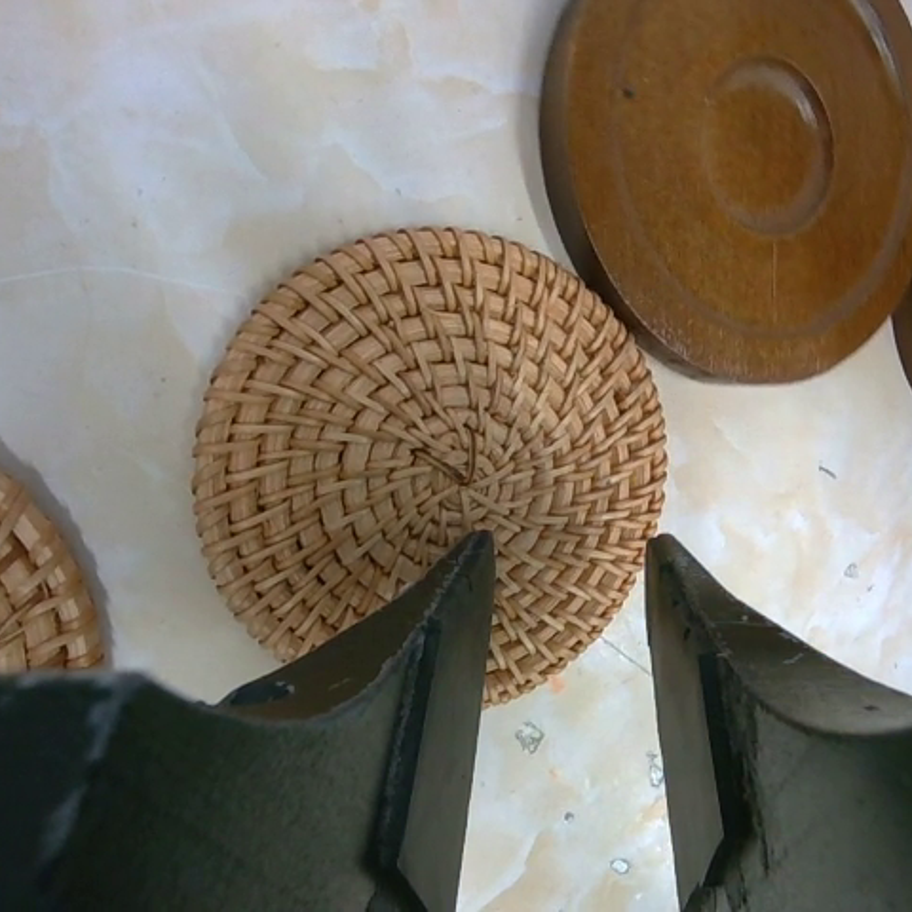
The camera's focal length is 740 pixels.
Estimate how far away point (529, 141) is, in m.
0.152
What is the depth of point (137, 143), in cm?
12.2
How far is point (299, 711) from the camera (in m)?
0.066
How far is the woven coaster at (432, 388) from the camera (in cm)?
15.0
